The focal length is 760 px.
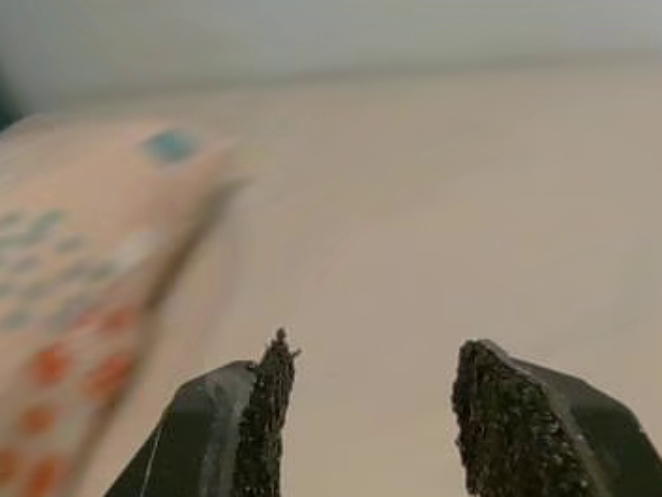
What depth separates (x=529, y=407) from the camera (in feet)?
0.266

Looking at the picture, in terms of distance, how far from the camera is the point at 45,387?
0.495m

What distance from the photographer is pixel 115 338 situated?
55.3 centimetres

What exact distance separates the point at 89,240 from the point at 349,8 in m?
0.439

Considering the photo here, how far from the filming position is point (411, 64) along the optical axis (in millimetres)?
874

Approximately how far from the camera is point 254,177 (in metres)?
0.787

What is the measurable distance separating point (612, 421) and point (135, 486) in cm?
4.7

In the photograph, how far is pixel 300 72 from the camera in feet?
2.988

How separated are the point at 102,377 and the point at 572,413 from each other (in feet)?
1.657

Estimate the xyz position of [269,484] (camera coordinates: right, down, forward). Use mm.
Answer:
(-7, 26, 83)

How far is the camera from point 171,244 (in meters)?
0.633

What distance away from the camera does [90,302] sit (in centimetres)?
53.8

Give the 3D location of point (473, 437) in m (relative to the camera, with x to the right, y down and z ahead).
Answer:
(0.020, 0.027, 0.106)

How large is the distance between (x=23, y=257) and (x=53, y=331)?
0.184 ft

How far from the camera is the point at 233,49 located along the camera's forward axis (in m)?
0.916

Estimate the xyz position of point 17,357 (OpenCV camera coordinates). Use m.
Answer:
(-0.203, 0.071, 0.483)

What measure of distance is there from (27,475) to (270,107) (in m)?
0.512
